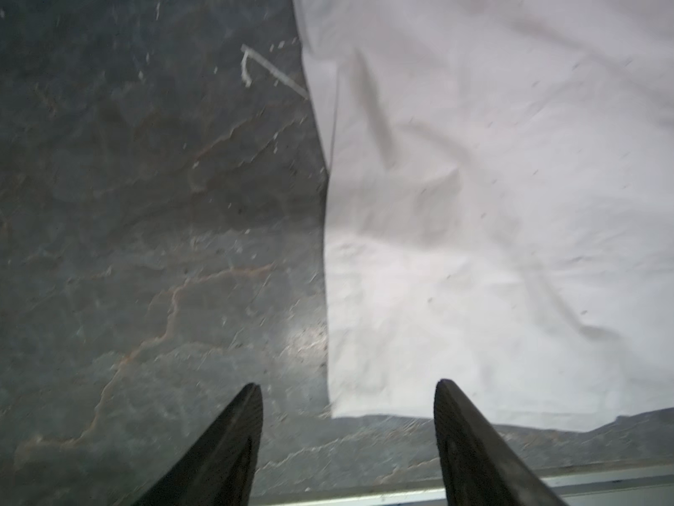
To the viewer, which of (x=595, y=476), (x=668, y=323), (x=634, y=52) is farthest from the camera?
(x=595, y=476)

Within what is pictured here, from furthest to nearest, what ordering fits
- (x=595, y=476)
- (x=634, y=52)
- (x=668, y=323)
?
(x=595, y=476) → (x=668, y=323) → (x=634, y=52)

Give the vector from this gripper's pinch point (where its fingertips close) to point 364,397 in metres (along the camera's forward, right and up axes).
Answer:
(0.141, 0.020, -0.063)

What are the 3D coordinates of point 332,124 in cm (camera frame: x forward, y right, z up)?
(21.1, -0.3, 9.1)

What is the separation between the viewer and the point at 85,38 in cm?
20.9

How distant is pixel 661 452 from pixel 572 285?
0.544 ft

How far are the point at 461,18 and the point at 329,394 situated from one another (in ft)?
0.947

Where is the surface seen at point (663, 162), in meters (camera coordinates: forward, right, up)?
(0.208, 0.255, 0.066)

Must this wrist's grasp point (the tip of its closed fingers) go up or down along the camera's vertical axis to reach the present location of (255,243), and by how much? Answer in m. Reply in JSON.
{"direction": "up", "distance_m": 0.056}

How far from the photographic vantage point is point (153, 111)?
0.701 feet

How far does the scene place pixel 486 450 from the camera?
6.2cm

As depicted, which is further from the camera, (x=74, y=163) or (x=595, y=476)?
(x=595, y=476)

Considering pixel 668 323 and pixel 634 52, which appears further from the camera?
pixel 668 323

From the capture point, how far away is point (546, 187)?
0.211 m

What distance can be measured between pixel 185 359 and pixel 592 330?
331 millimetres

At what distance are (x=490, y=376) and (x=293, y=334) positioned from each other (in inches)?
6.45

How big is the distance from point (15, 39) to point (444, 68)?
1.029 ft

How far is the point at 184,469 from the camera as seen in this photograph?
0.209ft

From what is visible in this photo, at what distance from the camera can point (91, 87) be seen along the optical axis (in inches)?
8.37

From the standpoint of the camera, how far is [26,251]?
0.228 meters

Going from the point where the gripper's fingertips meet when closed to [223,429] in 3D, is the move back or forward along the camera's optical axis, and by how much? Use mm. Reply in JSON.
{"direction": "back", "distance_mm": 21}

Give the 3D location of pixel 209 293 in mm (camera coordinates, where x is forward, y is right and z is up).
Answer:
(229, -101, -29)

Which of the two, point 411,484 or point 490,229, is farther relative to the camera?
point 411,484

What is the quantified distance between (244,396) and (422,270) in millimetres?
165

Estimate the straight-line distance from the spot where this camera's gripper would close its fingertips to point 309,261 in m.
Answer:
0.137

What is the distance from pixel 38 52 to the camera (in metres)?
0.210

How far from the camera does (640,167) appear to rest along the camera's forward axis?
0.684 feet
